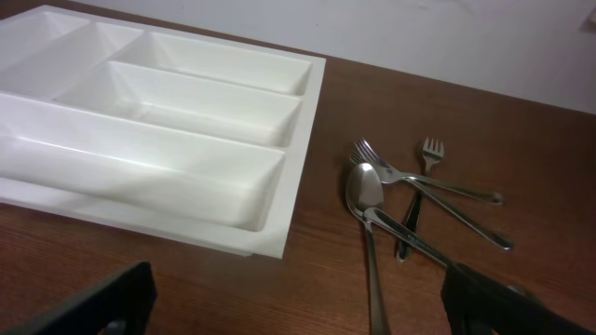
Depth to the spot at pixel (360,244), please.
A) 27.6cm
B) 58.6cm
A) 27.6cm
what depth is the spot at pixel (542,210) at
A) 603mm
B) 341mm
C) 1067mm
B) 341mm
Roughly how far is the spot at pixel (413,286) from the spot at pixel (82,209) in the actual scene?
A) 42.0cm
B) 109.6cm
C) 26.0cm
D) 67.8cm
C) 26.0cm
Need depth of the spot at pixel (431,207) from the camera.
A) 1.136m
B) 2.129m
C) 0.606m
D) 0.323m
D) 0.323m
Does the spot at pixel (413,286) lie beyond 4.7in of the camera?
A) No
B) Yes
B) Yes
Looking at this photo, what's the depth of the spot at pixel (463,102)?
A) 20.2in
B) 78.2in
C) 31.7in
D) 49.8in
A) 20.2in
